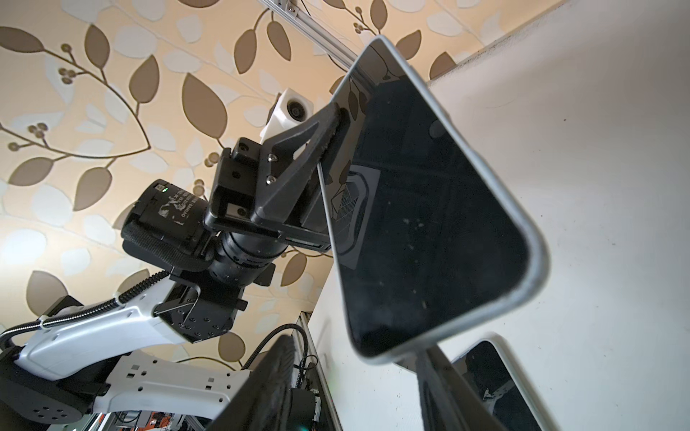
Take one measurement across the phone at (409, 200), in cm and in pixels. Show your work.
True size ~ 7.1 cm
Endpoints: (334, 259), (473, 151)
Size in pixels = sqrt((473 - 334)**2 + (259 - 151)**2) = 176 px
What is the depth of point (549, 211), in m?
0.260
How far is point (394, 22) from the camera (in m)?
0.566
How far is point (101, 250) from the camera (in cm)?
58.2
